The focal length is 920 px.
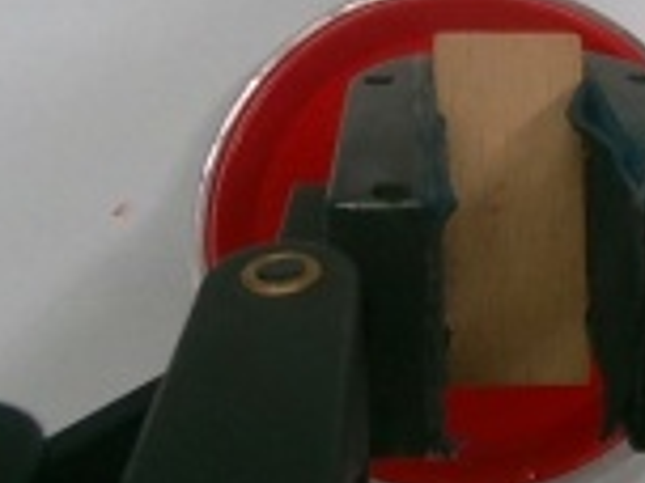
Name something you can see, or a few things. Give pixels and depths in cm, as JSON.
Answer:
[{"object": "small wooden block", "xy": [515, 205], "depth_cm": 10.1}]

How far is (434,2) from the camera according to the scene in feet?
0.460

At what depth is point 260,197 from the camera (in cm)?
14.2

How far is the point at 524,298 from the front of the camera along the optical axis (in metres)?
0.101

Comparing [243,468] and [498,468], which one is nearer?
[243,468]

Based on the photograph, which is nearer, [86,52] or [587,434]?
[587,434]

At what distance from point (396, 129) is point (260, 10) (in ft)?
0.240

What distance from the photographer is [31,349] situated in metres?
0.157

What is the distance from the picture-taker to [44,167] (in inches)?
6.35

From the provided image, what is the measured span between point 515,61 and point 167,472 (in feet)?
0.208

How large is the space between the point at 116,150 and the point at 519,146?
0.266 ft

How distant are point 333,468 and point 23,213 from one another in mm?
115

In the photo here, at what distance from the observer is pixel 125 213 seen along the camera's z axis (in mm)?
158

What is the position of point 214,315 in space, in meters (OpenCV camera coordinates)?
(-0.008, 0.006, 0.075)

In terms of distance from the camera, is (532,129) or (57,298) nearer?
(532,129)

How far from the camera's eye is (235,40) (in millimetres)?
160

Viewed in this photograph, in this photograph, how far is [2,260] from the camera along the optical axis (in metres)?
0.160

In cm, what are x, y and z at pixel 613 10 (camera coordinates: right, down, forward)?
(4.9, -3.9, 15.0)
